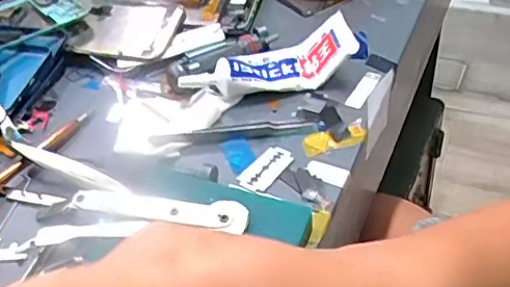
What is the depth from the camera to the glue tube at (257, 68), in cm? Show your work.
Opposite edges: (179, 87), (345, 20)
Real size across the line of sight ≈ 13.6 cm
Size in pixels = √((345 - 179)² + (87 - 20)²) = 179 px
Focal length ≈ 580 px
Distance from the camera = focal length · real size / size in pixels = 580 · 13.6 / 179 = 44.1 cm
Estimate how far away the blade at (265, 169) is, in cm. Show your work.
Opposite edges: (285, 149), (246, 189)
Real size across the line of sight ≈ 3.7 cm
Size in pixels = √((285 - 246)² + (189 - 149)²) = 56 px
Distance from the camera = focal length · real size / size in pixels = 580 · 3.7 / 56 = 38.3 cm
